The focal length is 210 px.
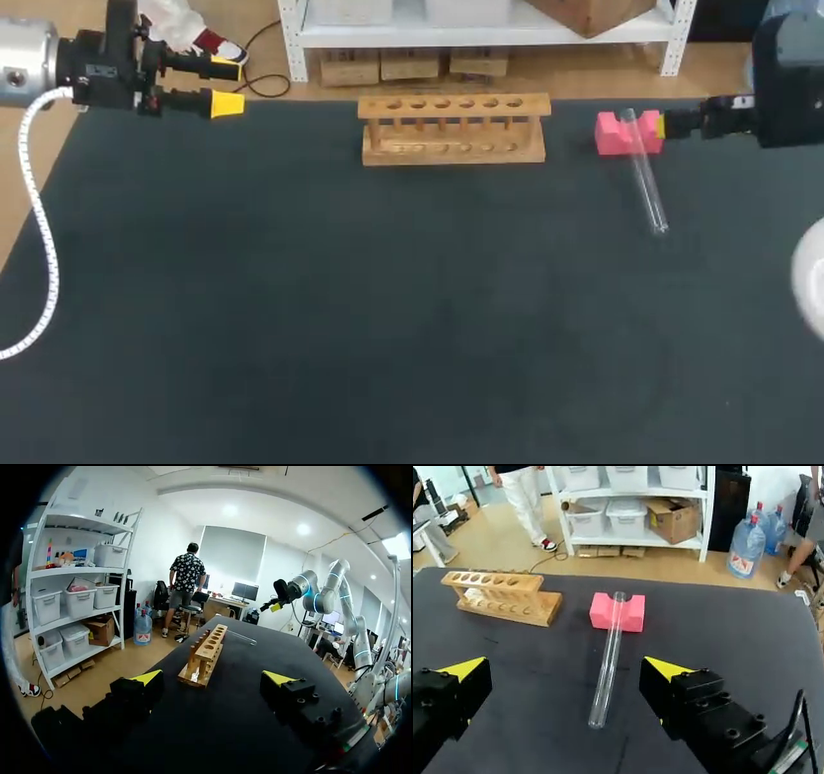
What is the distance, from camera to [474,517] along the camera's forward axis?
2792 mm

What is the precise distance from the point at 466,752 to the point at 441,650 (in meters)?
0.22

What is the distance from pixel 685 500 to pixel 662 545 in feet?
1.35

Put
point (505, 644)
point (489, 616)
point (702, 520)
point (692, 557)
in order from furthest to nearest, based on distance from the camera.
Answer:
point (692, 557) → point (702, 520) → point (489, 616) → point (505, 644)

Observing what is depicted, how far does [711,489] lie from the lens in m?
1.10

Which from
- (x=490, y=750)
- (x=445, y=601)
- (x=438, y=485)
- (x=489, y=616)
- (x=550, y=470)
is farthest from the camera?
(x=438, y=485)

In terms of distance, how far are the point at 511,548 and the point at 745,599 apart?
7.309ft

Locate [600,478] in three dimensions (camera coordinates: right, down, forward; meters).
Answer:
(-0.084, -0.983, 1.218)

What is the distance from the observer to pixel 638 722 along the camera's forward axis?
0.24 meters

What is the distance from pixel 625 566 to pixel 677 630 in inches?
52.91

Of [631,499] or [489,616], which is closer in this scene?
[489,616]

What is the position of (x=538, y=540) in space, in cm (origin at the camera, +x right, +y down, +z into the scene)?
(-74.7, -74.9, 176.4)

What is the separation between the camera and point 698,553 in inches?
64.44

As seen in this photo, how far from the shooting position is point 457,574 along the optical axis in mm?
316

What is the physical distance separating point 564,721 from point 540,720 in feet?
0.11

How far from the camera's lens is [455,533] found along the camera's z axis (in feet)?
8.09

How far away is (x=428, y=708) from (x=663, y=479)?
1.46m

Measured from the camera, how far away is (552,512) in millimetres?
2444

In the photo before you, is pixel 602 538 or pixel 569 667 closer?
pixel 569 667

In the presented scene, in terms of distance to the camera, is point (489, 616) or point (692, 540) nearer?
point (489, 616)

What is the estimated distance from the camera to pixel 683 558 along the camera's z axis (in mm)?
1606

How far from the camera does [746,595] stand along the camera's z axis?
0.35m

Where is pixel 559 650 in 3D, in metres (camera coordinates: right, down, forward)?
(-0.090, 0.048, 0.310)
